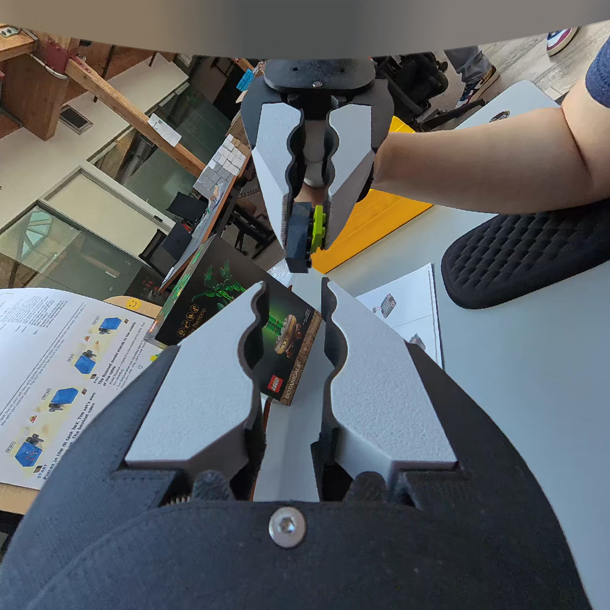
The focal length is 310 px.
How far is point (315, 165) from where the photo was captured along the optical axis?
23.5cm

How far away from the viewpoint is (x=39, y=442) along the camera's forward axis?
40.0 cm

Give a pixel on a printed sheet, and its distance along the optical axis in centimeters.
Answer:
(28, 373), 43.7 centimeters

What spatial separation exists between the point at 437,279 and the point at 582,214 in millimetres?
169

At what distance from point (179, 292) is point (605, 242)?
499 mm

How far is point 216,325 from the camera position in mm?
102

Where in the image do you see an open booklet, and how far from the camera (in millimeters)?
[406, 309], 472 millimeters

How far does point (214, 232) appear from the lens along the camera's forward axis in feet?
8.62

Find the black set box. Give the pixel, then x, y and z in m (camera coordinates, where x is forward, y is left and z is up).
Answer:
(247, 390), at (0.079, 0.015, -0.022)

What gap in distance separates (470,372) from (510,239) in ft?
0.56

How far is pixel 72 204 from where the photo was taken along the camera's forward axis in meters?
4.40

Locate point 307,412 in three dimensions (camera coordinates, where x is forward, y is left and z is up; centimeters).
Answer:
(50.7, -0.2, -17.8)

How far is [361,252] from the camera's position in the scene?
64.8 centimetres

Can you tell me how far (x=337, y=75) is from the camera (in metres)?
0.20

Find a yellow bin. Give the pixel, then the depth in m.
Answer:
[372, 221], 0.589 m

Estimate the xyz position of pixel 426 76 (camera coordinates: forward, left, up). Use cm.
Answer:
(164.8, -62.3, 118.4)

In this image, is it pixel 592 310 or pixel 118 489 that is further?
pixel 592 310

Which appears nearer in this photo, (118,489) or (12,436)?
(118,489)

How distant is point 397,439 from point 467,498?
0.052ft

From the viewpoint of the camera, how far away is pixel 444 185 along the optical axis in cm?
31.1

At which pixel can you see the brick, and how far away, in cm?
(298, 235), 15.0 cm
